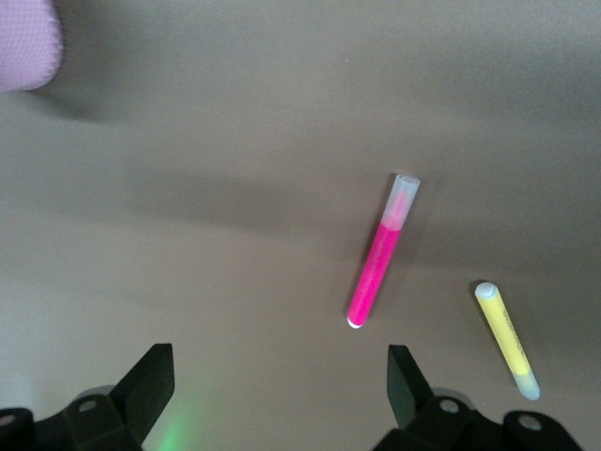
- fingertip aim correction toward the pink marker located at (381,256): 67 millimeters to the right, 34 millimeters up
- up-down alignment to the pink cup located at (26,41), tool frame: 170 millimeters up
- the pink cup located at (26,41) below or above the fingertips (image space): above
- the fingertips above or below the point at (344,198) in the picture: below
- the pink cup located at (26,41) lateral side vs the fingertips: left
